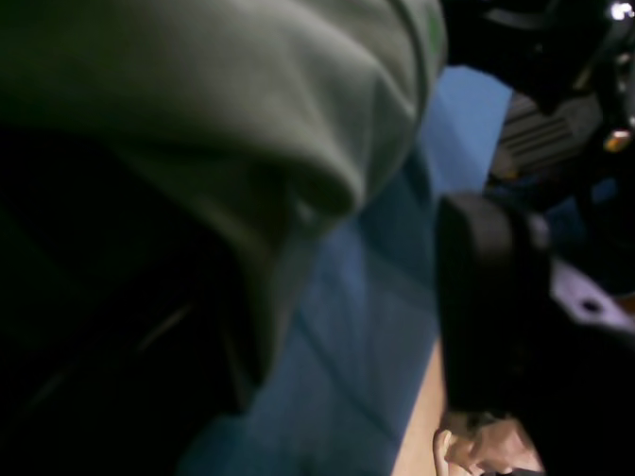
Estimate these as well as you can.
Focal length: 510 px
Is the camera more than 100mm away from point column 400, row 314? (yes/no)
Yes.
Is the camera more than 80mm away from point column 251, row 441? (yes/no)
Yes.
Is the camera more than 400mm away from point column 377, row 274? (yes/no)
No.
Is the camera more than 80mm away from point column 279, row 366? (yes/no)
Yes.
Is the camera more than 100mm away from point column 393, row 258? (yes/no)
Yes.
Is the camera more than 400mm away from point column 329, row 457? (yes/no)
No.
